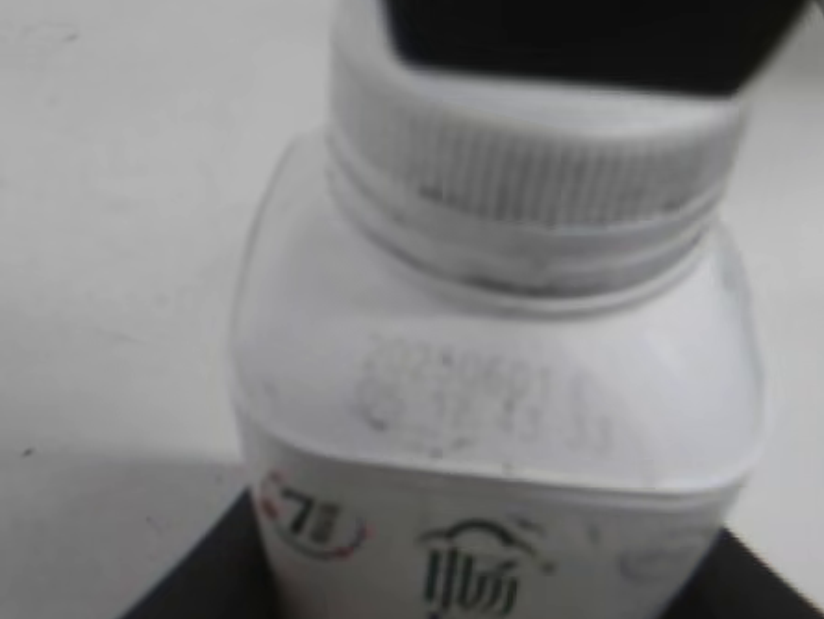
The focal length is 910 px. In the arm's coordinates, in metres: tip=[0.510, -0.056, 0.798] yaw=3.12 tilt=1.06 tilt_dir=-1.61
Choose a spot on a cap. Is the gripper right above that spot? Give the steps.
Cap: at (536, 143)
Where the gripper would land: (463, 548)
Offset right in the image ≈ 0.001 m
Offset up in the image ≈ 0.004 m
Image right, in the arm's axes = (cos(yaw), sin(yaw)) = (cos(3.12), sin(3.12)) = (-1.000, 0.022)
Image up, in the arm's axes = (-sin(yaw), cos(yaw)) = (-0.022, -1.000)
Move = offset right · image right + offset up · image up = 0.001 · (-1.000, 0.022) + 0.004 · (-0.022, -1.000) = (-0.001, -0.004) m
Goal = tip + move = (0.510, -0.056) + (-0.001, -0.004) = (0.509, -0.060) m
Distance to move = √((-0.001)² + (-0.004)²) = 0.004 m
Lined up (within 0.02 m)? 0.004 < 0.02, so yes
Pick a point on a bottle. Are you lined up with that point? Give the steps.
Bottle: at (499, 423)
Where the gripper would land: (463, 548)
Offset right in the image ≈ 0.000 m
Offset up in the image ≈ -0.008 m (measured parallel to the ground, though from here the point appears above the landing spot)
Image right, in the arm's axes = (cos(yaw), sin(yaw)) = (cos(3.12), sin(3.12)) = (-1.000, 0.022)
Image up, in the arm's axes = (-sin(yaw), cos(yaw)) = (-0.022, -1.000)
Move = offset right · image right + offset up · image up = 0.000 · (-1.000, 0.022) + (-0.008) · (-0.022, -1.000) = (0.000, 0.008) m
Goal = tip + move = (0.510, -0.056) + (0.000, 0.008) = (0.510, -0.048) m
Distance to move = √(0.000² + 0.008²) = 0.008 m
Lined up (within 0.02 m)? 0.008 < 0.02, so yes
